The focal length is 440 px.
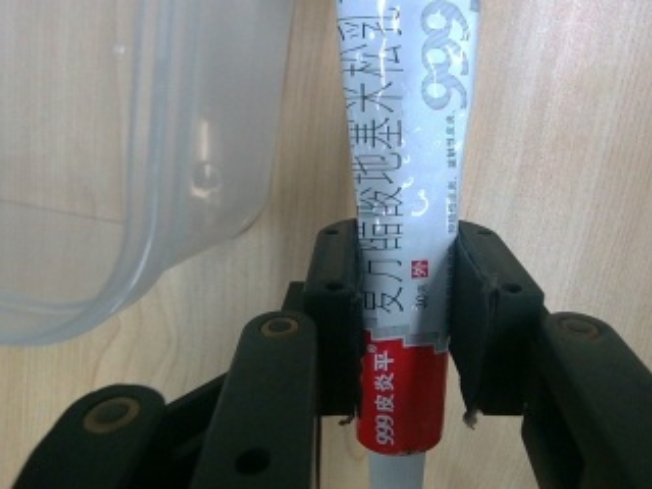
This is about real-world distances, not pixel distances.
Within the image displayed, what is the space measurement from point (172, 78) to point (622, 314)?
21.7 centimetres

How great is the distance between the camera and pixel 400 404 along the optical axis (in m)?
0.087

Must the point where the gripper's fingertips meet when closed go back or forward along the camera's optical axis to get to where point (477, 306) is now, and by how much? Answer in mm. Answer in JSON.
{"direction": "back", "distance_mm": 36}

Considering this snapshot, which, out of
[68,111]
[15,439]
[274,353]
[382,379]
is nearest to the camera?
[274,353]

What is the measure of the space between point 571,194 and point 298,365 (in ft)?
0.513

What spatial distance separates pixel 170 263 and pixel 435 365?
152 mm

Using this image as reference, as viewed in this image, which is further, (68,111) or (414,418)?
(68,111)

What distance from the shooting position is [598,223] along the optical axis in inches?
6.84

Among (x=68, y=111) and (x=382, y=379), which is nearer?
(x=382, y=379)

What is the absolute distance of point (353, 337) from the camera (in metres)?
0.078

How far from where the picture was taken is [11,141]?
0.209 m

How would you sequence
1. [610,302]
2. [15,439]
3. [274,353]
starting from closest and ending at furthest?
[274,353] < [610,302] < [15,439]

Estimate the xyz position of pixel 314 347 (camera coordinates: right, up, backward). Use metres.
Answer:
(-0.002, -0.016, -0.068)

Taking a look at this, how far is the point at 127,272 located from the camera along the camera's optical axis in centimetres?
21.3

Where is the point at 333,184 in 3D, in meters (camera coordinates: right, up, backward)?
(0.003, 0.025, -0.188)

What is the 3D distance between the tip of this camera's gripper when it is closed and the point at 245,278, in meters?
0.106

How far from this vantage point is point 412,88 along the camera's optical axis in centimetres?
7.2

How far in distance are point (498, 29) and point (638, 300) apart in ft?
0.417

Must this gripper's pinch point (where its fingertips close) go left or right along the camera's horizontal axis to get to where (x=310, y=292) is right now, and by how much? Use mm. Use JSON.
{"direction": "left", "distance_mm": 22}

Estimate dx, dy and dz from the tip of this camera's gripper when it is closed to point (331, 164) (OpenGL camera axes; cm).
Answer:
(-1.7, 4.1, -7.5)

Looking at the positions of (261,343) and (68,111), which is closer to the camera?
(261,343)

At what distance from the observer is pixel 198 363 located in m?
0.215

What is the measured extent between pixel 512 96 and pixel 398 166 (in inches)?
4.76

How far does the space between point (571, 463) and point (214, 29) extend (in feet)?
0.626

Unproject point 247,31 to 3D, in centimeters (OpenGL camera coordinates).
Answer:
(-3.2, 8.7, -18.3)

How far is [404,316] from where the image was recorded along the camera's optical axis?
3.32 inches

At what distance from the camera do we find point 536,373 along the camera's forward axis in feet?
0.230
